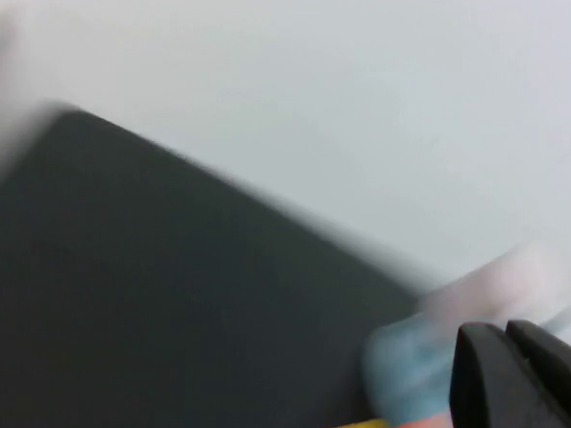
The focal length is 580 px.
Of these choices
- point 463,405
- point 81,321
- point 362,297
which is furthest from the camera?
point 362,297

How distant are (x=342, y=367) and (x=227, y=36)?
1.115 ft

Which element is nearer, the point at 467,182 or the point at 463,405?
the point at 463,405

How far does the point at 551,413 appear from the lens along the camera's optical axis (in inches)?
3.18

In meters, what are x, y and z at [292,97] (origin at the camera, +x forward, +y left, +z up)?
(0.632, -0.007, 0.126)

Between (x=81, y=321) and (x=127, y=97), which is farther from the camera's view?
(x=127, y=97)

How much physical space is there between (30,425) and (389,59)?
1.575 ft

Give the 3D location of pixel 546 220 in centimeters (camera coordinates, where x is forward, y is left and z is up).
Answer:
(75.2, -33.2, -0.8)

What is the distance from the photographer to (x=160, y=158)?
619 mm

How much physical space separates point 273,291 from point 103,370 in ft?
0.64

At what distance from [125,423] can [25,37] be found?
0.40 m

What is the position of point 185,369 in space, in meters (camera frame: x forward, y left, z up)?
(0.416, 0.071, -0.111)

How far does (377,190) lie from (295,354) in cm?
27.7

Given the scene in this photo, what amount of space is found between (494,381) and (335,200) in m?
0.62

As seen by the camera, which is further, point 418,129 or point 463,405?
point 418,129

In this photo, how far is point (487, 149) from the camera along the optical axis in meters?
0.69

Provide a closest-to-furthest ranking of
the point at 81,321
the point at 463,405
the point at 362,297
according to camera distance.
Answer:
1. the point at 463,405
2. the point at 81,321
3. the point at 362,297

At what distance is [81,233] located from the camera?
1.537ft

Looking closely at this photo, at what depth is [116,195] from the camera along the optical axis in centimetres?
53.1

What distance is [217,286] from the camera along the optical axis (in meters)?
0.50

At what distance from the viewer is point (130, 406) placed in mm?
372

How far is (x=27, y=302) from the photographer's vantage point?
15.44 inches

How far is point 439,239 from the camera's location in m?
0.75
